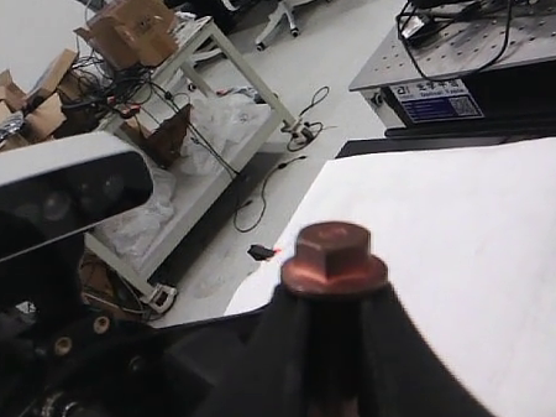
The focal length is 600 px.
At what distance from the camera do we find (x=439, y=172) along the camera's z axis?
661 mm

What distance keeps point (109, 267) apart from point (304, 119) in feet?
3.54

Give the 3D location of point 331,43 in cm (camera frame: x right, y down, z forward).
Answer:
(29.6, -91.2, 329.8)

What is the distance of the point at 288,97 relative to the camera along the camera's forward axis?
3.19 m

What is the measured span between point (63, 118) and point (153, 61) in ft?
1.35

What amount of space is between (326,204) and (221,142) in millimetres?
2075

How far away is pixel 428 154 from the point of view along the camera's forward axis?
0.70 meters

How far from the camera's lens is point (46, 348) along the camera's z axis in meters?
0.17

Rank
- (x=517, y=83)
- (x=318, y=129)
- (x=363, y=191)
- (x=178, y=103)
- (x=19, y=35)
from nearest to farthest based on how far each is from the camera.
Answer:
1. (x=517, y=83)
2. (x=363, y=191)
3. (x=318, y=129)
4. (x=178, y=103)
5. (x=19, y=35)

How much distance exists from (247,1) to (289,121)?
143.5 centimetres

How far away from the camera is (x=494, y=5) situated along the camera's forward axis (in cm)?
70.7

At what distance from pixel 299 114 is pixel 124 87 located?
85.2cm

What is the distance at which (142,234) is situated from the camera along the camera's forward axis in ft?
8.78

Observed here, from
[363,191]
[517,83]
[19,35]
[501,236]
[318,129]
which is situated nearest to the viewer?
[501,236]

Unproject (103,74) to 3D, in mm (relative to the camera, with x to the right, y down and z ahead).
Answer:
(-742, -570, 2622)

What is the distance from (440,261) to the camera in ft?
1.87

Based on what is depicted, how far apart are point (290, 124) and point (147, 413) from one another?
2.67 m

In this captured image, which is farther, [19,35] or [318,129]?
[19,35]

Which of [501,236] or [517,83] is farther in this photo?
[517,83]

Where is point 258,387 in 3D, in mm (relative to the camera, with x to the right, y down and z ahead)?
(-2, 24, 87)

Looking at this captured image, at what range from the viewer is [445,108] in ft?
2.45

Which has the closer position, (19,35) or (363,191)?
(363,191)

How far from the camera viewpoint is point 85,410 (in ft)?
0.50
